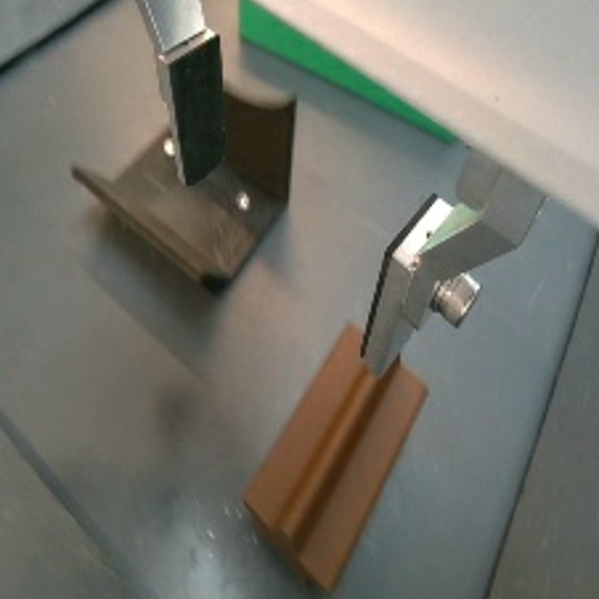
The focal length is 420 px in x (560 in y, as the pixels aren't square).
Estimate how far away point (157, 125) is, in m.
0.36
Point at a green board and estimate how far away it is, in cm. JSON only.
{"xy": [258, 25], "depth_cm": 40.5}
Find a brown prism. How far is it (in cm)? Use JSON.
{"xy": [314, 496], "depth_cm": 18.8}
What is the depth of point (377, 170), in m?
0.35
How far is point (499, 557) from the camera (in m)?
0.23
